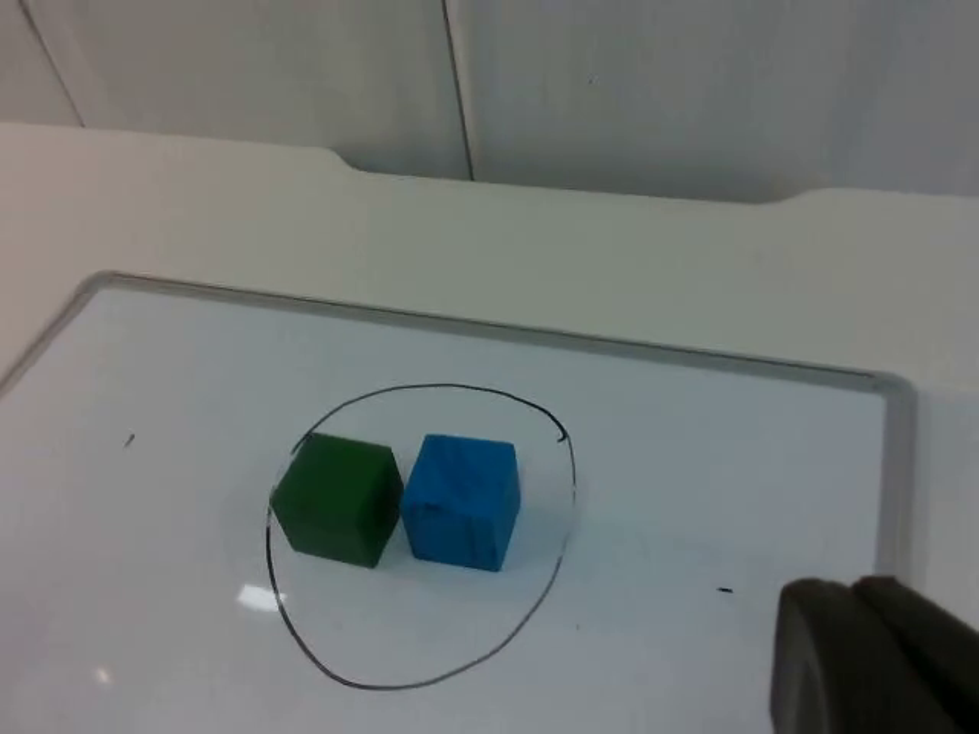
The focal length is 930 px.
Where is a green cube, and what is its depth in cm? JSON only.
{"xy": [338, 493], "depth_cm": 48.4}
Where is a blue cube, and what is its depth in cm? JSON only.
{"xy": [461, 500], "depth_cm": 46.8}
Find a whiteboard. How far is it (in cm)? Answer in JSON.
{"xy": [728, 477], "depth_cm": 52.8}
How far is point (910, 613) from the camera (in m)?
0.106
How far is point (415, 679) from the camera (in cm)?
46.5
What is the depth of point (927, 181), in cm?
70.0
